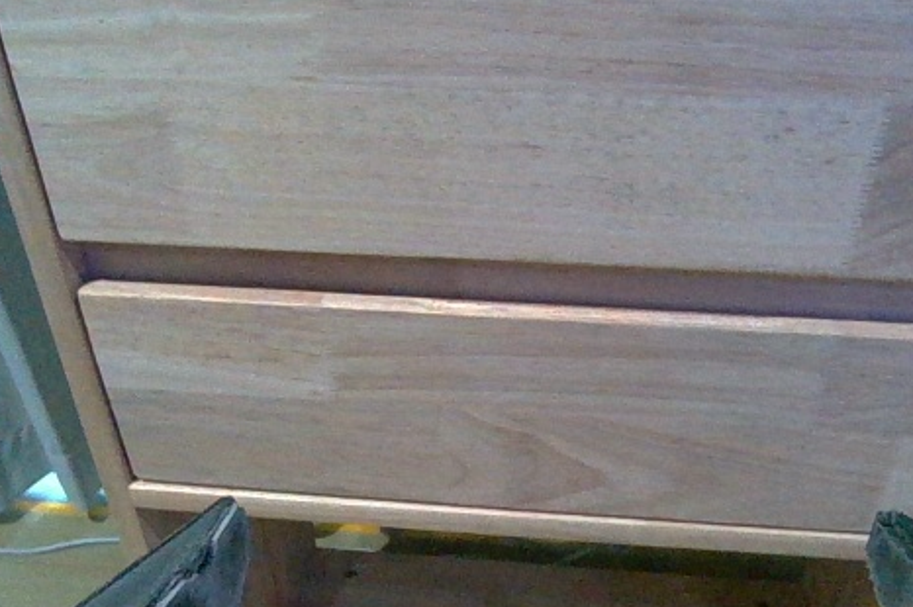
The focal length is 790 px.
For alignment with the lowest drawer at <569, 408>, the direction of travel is right.
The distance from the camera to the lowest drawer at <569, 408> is 416 millimeters.
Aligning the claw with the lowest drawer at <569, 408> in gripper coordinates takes 35 millimeters to the right and 157 millimeters down.
